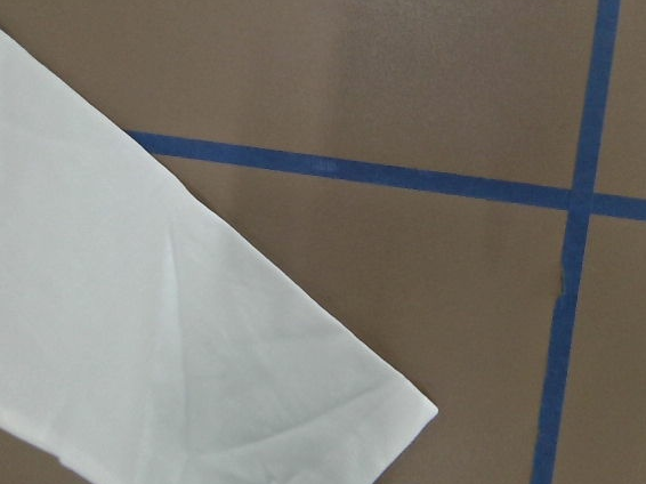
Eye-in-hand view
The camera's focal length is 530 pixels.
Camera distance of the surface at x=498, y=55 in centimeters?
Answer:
24.9
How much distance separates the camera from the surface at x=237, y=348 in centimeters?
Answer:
25.9
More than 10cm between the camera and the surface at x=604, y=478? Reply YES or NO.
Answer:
YES
